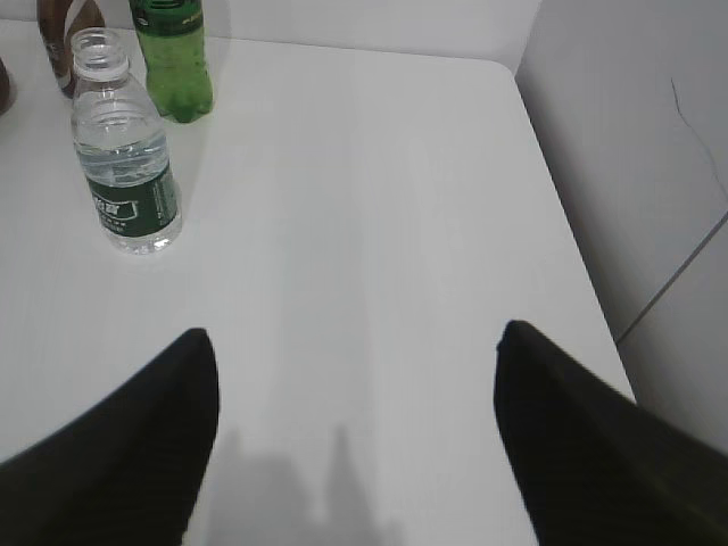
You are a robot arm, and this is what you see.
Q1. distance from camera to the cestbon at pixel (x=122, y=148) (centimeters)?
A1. 35.9

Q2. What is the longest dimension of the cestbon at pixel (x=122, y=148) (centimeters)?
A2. 16.0

